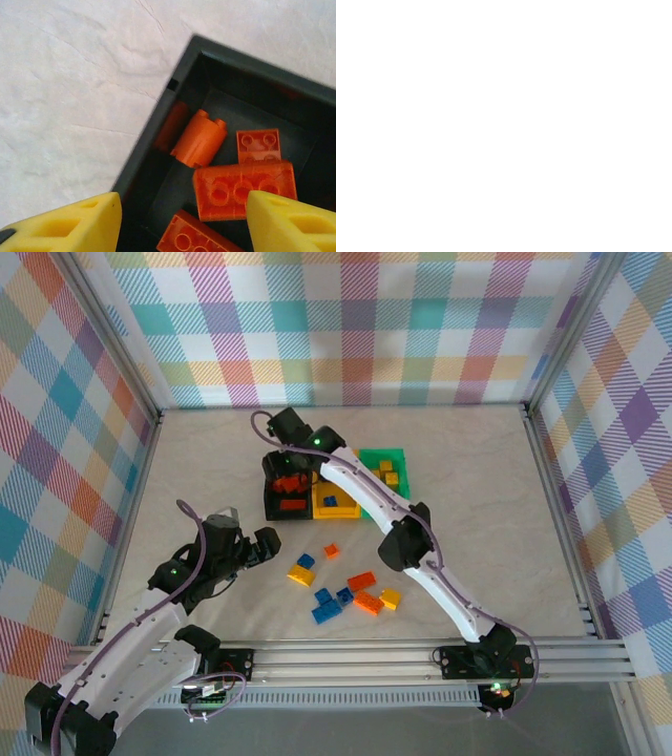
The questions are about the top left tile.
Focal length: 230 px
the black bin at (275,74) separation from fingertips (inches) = 3
